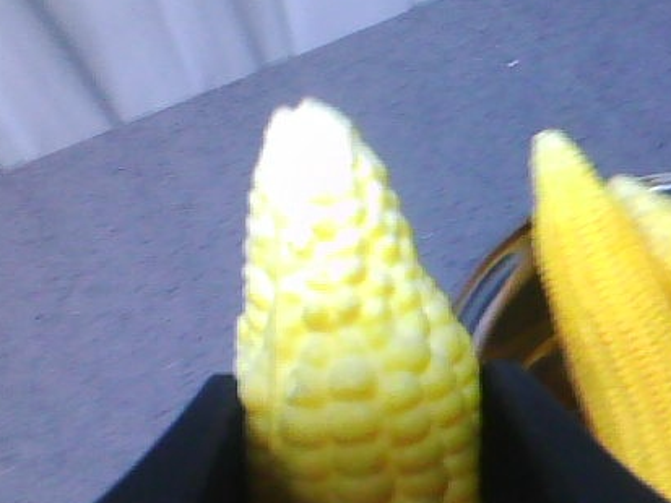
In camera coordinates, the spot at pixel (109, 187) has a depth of 576 mm.
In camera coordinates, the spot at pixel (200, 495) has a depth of 85 mm.
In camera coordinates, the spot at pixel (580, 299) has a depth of 320 mm.
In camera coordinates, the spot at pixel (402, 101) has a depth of 586 mm.
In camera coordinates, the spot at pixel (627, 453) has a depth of 322 mm.
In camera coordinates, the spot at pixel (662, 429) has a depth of 315 mm.
